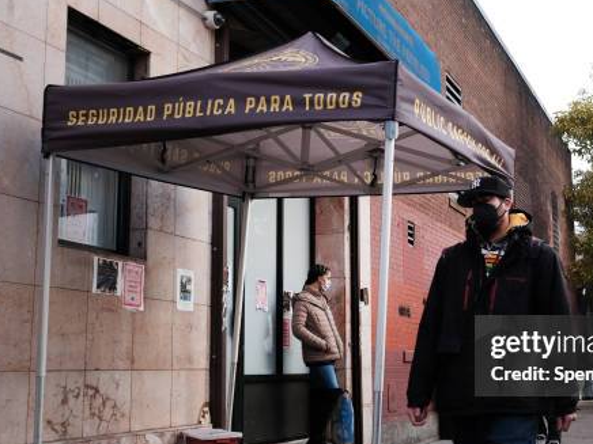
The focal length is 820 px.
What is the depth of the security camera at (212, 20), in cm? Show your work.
Edges: (202, 19), (225, 19)
True size ≈ 20.1 cm
Apparent size = 225 − 202 = 23 px
Distance = focal length × true size ÷ apparent size = 820 × 20.1 ÷ 23 = 716.6 cm
